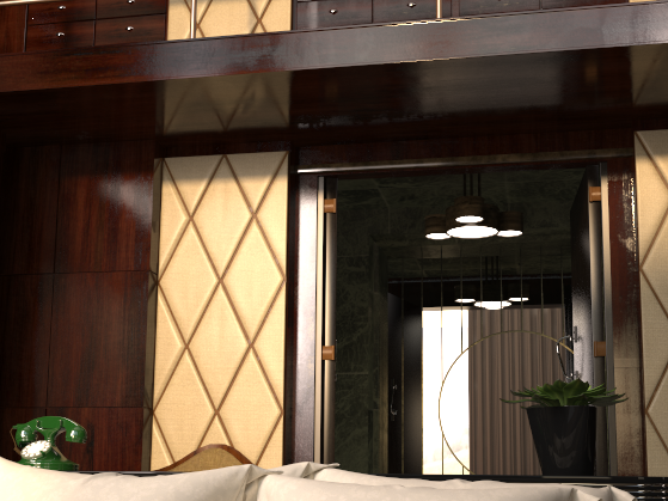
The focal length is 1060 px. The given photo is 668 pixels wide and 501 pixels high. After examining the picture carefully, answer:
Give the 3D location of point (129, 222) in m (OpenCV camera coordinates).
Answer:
(-0.92, -0.12, 4.77)

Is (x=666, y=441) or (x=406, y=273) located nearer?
(x=666, y=441)

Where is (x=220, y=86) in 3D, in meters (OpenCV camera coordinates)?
(-0.45, -0.65, 4.23)

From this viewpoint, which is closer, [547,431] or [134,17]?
[547,431]

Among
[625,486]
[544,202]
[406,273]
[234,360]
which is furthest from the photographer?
[406,273]

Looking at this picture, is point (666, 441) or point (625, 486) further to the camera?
point (666, 441)

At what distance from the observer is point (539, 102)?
4.37 metres

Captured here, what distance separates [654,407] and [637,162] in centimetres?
103

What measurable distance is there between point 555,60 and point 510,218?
1.60 meters

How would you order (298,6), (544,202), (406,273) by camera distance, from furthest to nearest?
1. (406,273)
2. (544,202)
3. (298,6)

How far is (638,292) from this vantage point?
4422mm

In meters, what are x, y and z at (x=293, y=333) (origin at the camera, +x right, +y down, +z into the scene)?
(-0.18, 0.37, 4.74)

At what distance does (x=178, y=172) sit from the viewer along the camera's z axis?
16.0 feet

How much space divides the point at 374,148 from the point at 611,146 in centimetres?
104

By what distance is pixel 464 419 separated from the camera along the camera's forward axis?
6.27m

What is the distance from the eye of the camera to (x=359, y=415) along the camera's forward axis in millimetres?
6072

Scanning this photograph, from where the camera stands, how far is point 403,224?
628 cm

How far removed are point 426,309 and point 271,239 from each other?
198cm

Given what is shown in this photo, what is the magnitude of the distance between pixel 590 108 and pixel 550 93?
0.25m

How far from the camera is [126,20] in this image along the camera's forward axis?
5.19m

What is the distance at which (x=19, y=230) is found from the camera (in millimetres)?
4870

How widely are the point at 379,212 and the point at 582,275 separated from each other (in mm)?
1724

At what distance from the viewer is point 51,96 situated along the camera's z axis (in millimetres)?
4342
